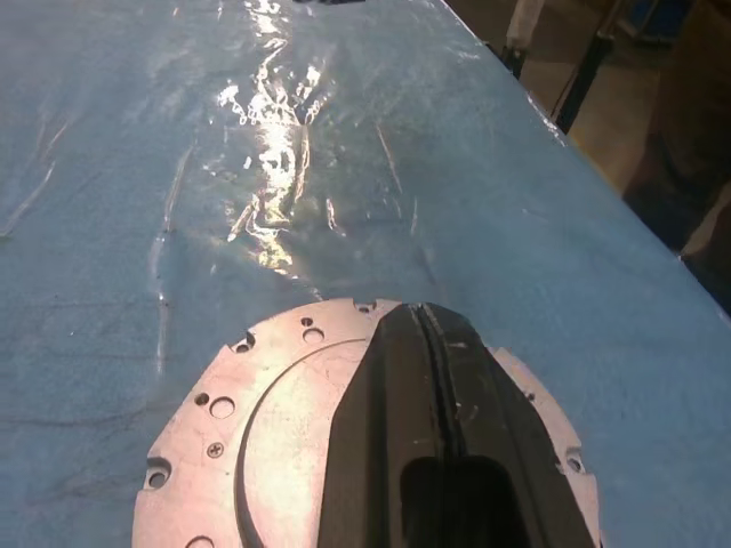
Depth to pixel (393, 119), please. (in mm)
Looking through the camera, pixel (393, 119) is about 264 mm away.
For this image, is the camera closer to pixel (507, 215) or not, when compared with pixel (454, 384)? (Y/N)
N
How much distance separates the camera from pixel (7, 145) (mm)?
Relative to the camera, pixel (7, 145) sits at a depth of 208 mm.
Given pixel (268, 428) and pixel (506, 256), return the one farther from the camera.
Between pixel (268, 428) and pixel (506, 256), the one lying at greater depth is pixel (506, 256).
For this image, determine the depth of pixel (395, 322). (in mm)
The distance between the lens and pixel (395, 322) is 86 mm.
